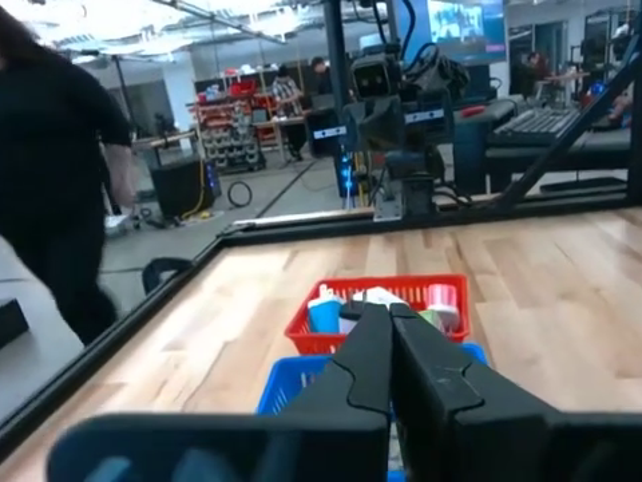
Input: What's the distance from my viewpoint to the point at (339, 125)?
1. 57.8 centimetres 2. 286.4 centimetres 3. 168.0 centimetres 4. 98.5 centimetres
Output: 1
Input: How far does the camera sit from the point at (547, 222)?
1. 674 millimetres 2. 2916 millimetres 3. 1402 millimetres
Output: 1
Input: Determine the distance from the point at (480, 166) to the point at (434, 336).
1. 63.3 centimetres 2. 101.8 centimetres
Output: 2
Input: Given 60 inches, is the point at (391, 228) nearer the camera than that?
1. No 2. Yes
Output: 2
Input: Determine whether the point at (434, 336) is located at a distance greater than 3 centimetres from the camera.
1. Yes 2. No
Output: 1
